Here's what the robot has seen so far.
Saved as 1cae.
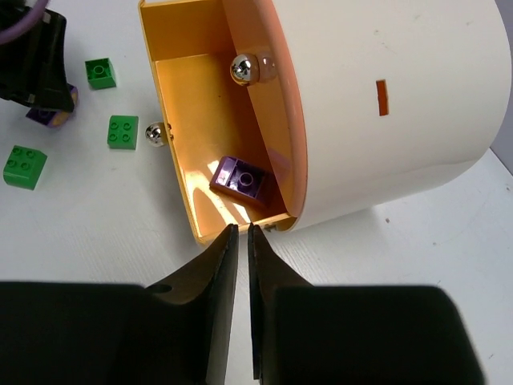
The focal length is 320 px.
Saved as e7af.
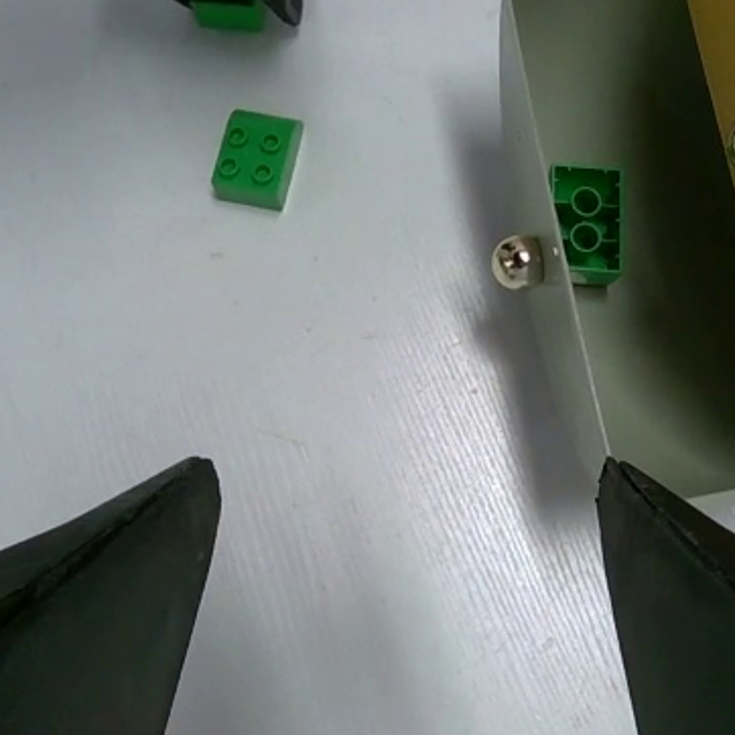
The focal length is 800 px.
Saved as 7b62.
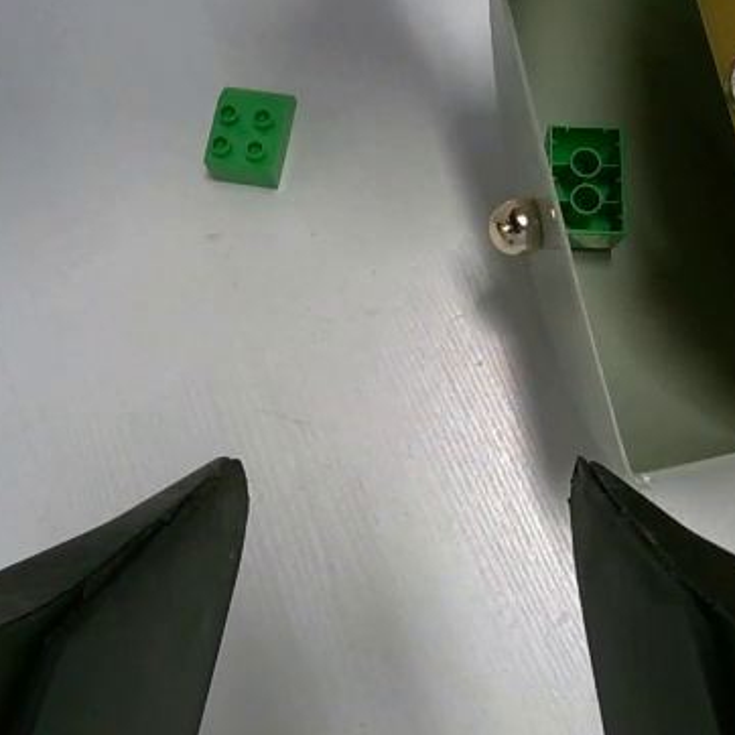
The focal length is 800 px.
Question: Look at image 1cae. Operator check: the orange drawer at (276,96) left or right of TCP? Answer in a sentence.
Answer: To reach the orange drawer at (276,96), the hand has to go right.

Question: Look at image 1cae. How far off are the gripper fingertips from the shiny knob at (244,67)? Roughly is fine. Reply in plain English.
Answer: Straight-line range from the fingertips to the shiny knob at (244,67): 13 cm.

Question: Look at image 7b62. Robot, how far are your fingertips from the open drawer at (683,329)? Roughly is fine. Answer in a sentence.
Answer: The distance from the fingertips to the open drawer at (683,329) is 23 cm.

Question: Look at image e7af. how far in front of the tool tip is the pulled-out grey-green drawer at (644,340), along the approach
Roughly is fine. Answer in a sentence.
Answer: The remaining forward travel before the fingers are even with the pulled-out grey-green drawer at (644,340) is 17 cm.

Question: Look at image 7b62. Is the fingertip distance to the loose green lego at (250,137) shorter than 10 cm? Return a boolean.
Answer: false

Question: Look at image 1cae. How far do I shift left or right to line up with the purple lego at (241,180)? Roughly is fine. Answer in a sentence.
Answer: Lining my fingers up with the purple lego at (241,180) takes a sideways move of 1 cm left.

